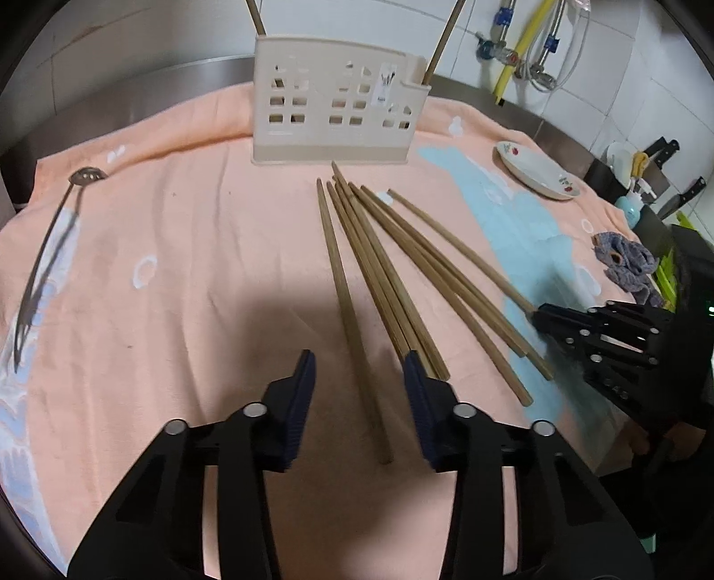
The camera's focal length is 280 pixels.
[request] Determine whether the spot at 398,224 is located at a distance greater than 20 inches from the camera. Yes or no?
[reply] no
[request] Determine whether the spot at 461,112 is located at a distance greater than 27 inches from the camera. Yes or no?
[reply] no
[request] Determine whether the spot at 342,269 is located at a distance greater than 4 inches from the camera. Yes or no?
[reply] yes
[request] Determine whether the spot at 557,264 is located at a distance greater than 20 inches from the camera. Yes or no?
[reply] no
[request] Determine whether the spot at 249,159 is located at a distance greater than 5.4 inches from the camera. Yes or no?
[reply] yes
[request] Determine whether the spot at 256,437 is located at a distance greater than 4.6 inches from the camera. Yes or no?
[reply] no
